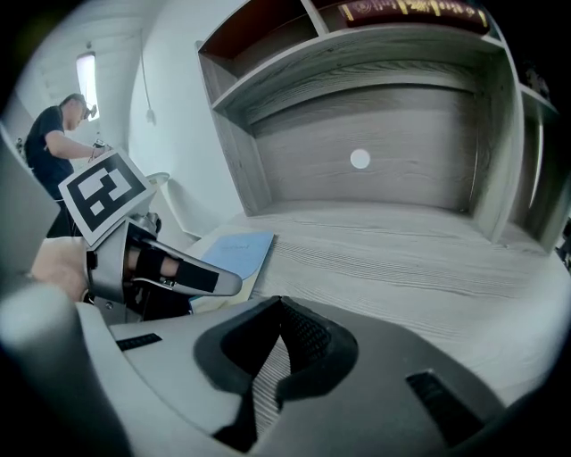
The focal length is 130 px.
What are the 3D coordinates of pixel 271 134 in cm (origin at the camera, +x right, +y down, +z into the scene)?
(-3.8, -29.1, 35.6)

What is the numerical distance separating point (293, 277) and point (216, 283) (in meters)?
0.101

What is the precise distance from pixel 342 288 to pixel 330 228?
134 millimetres

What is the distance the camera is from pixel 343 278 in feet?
0.516

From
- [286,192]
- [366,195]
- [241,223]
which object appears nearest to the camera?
[366,195]

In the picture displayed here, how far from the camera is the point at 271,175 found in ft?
1.441

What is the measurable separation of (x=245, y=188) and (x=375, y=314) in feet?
1.335

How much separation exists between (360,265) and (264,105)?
1.464ft

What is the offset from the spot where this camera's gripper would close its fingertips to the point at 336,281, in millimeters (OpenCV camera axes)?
(72, 11, 49)

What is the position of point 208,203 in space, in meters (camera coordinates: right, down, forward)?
(-0.486, -0.170, 0.790)

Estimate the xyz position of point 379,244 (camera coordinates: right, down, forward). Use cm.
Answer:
(15.1, 2.2, 18.7)

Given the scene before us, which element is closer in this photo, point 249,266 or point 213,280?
point 213,280

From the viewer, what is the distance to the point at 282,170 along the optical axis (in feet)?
1.345

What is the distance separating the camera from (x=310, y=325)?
6.7cm

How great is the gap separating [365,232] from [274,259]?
0.550ft

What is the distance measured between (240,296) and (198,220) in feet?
3.578

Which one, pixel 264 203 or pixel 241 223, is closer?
pixel 241 223

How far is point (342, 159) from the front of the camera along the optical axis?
0.308 metres

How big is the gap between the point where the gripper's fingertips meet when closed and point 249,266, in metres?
0.113

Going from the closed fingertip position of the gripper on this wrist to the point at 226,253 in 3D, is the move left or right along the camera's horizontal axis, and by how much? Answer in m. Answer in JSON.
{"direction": "left", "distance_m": 0.105}

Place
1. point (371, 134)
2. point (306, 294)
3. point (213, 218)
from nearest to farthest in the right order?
point (306, 294)
point (371, 134)
point (213, 218)

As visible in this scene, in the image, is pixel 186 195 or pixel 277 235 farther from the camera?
pixel 186 195

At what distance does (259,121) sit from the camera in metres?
0.347

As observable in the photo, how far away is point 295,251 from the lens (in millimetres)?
225

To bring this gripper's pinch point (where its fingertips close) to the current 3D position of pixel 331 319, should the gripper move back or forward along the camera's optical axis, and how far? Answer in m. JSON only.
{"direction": "back", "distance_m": 0.040}

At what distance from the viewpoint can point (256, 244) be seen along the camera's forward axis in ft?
0.837

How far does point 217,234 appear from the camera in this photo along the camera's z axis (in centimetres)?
36.4
